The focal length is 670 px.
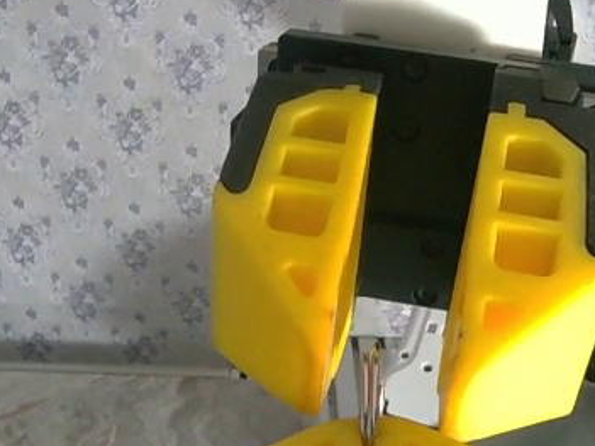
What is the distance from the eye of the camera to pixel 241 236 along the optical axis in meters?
0.110

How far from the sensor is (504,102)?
0.135 meters

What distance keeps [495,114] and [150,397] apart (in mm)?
578

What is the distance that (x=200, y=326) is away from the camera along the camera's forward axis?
2.482 feet

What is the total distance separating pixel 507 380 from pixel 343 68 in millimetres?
82

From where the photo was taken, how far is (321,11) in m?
0.616

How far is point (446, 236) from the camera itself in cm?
16.6

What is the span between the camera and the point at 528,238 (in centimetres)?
11.0

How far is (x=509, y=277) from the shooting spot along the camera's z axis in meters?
0.103

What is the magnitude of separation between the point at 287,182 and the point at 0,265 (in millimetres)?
685

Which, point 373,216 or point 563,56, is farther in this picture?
point 563,56

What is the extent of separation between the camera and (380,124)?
0.158 metres

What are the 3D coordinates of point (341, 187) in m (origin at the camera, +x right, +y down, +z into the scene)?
(0.008, -0.006, 0.117)

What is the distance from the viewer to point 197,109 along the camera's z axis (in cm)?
65.7

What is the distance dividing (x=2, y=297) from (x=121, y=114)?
0.250 metres

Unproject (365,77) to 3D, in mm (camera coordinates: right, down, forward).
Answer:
(15, -33, 147)

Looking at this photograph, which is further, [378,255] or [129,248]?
[129,248]

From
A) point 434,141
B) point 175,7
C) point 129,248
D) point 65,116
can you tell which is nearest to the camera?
point 434,141

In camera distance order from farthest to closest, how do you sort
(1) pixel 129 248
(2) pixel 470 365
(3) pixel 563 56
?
(1) pixel 129 248
(3) pixel 563 56
(2) pixel 470 365

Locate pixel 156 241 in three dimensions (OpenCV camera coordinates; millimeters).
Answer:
(-146, 19, 714)

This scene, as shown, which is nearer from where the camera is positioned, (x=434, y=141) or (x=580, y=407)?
(x=434, y=141)

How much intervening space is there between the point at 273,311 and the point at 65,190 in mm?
633
